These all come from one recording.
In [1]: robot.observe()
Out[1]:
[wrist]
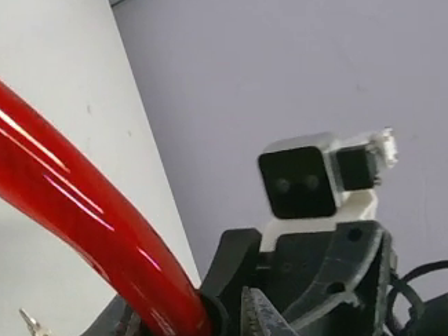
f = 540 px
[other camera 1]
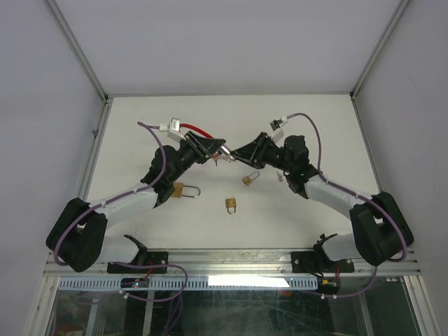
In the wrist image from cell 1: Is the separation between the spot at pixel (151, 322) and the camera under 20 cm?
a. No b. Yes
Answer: b. Yes
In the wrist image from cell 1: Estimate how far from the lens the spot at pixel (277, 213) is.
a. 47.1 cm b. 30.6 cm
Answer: b. 30.6 cm
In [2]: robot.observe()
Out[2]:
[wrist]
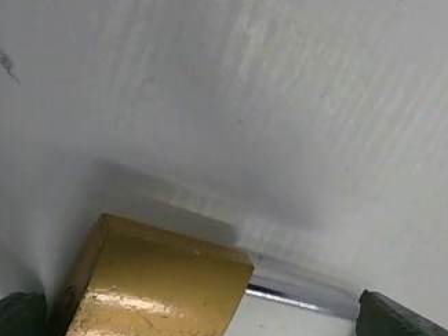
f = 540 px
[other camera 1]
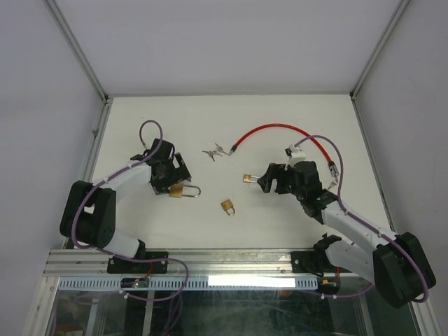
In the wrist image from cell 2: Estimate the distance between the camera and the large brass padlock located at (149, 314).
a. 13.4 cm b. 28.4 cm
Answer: a. 13.4 cm
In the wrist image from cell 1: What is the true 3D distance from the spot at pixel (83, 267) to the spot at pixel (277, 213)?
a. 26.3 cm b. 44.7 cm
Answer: a. 26.3 cm
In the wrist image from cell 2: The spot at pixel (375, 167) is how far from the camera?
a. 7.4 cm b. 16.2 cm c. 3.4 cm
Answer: b. 16.2 cm
